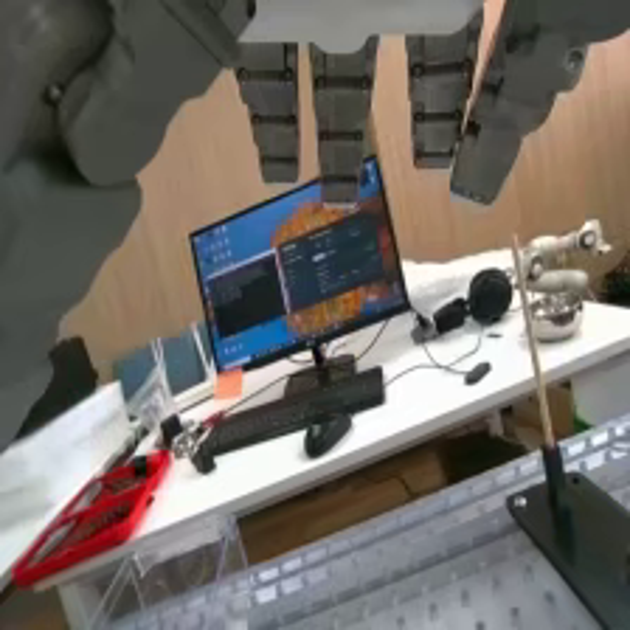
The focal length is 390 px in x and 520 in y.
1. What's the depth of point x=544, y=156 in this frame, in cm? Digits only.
262.3
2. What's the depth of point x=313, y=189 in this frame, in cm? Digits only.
103.8
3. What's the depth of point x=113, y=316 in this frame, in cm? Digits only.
267.3
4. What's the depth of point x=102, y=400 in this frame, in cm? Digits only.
119.2
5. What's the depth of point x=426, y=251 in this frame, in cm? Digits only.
254.2
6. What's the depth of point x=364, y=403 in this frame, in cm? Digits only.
80.8
